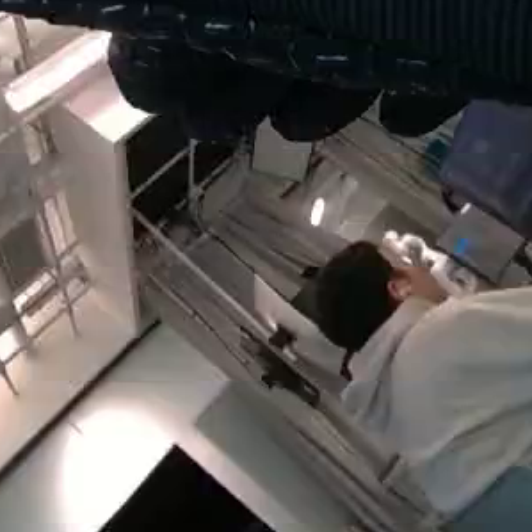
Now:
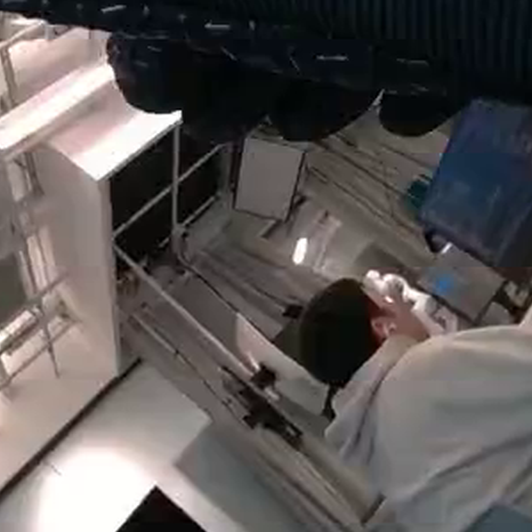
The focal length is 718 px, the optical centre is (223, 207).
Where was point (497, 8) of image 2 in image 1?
on the gripper
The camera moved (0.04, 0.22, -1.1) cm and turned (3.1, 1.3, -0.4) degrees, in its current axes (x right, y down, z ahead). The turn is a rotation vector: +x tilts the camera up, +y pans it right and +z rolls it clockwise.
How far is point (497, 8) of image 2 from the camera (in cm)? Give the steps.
In image 1: it moves with the camera, so can't triangulate
Depth ≈ 6.2 cm
